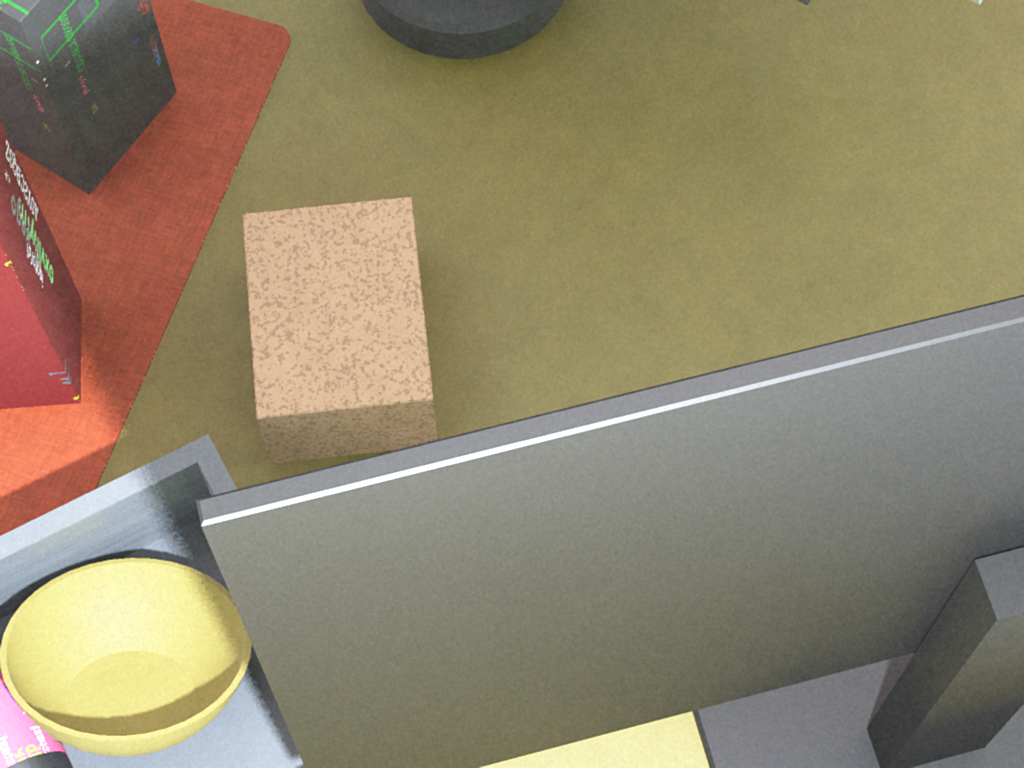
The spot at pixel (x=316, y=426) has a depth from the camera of 1.069 meters.
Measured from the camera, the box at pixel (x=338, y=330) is 1.070 meters away.
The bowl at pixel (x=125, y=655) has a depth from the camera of 1.053 meters.
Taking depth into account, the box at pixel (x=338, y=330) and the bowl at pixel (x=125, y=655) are 0.202 meters apart.
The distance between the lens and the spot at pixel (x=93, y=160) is 1.156 meters.
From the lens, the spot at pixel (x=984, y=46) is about 1.215 meters away.
